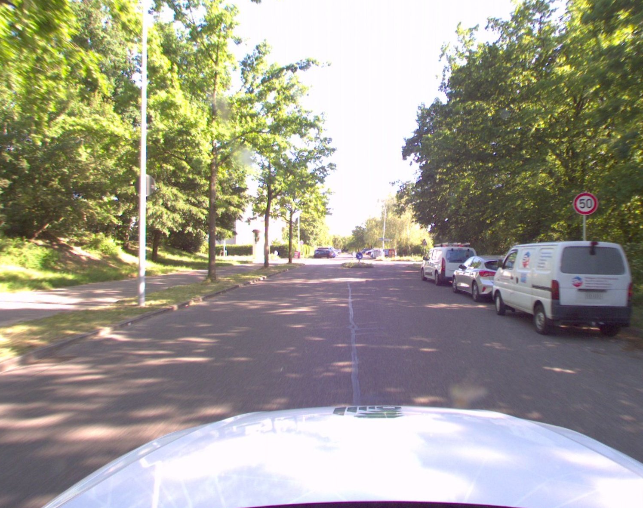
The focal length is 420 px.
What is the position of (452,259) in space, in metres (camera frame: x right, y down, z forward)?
(5.88, 0.25, 17.88)

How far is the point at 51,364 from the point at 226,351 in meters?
2.38

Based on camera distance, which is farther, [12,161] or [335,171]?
[335,171]

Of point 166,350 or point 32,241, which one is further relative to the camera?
point 32,241

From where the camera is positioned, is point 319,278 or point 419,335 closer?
point 419,335

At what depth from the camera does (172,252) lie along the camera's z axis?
1669 inches

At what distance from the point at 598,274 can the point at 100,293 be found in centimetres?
1476

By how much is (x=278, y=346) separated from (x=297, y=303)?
18.2ft

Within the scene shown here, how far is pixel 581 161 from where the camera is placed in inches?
550

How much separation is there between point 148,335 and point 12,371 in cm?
252

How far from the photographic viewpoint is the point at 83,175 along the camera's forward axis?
2020 cm

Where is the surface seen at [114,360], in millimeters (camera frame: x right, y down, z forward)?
(-3021, 1556, 6570)

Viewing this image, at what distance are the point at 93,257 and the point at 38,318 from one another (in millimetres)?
13046

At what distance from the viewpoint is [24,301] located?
12514 mm

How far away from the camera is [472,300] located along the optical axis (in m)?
12.8

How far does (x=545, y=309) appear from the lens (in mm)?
7346

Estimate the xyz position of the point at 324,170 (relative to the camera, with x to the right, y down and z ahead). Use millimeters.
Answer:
(442, -6336, 32182)

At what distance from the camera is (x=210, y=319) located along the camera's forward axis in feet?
32.8

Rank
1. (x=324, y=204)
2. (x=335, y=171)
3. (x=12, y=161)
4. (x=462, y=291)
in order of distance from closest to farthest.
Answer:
(x=462, y=291)
(x=12, y=161)
(x=335, y=171)
(x=324, y=204)

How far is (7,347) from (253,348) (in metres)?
3.55

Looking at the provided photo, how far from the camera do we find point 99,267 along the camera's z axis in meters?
21.3

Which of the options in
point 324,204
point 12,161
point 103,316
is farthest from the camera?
point 324,204

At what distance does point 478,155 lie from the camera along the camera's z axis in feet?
55.8
